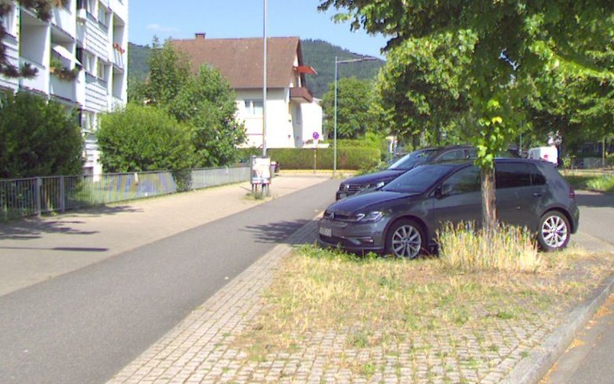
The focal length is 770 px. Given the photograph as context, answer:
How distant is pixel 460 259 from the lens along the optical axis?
30.9 ft

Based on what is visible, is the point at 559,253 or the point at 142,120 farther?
the point at 142,120

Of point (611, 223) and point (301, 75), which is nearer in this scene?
point (611, 223)

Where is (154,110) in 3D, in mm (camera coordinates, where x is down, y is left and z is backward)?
(-2970, 5752, -28420)

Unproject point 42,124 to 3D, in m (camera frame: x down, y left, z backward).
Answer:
(-1.42, 5.87, -16.61)

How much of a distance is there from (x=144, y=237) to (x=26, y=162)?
5.66 m

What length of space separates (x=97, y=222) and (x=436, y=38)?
8.67 metres

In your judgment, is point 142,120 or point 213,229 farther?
point 142,120

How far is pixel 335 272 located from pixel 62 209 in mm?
9449

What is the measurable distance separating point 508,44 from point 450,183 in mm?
2586

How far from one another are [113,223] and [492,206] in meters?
7.76

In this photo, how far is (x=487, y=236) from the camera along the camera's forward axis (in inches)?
375

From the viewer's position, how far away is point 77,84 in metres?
33.0

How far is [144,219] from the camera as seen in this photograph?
1566cm

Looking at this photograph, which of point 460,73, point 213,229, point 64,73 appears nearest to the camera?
point 460,73

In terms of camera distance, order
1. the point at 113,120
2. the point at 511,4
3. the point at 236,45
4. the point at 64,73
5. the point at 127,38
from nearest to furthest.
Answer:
the point at 511,4 → the point at 113,120 → the point at 64,73 → the point at 127,38 → the point at 236,45

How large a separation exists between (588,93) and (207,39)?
149ft

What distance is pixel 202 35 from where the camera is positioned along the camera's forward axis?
70.9m

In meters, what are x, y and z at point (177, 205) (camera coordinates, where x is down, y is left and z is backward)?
(0.34, 3.37, -19.74)

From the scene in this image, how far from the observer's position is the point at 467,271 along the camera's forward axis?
903cm

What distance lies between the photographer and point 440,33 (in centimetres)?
844

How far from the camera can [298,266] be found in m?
9.68

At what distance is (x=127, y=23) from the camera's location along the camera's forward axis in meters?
44.0
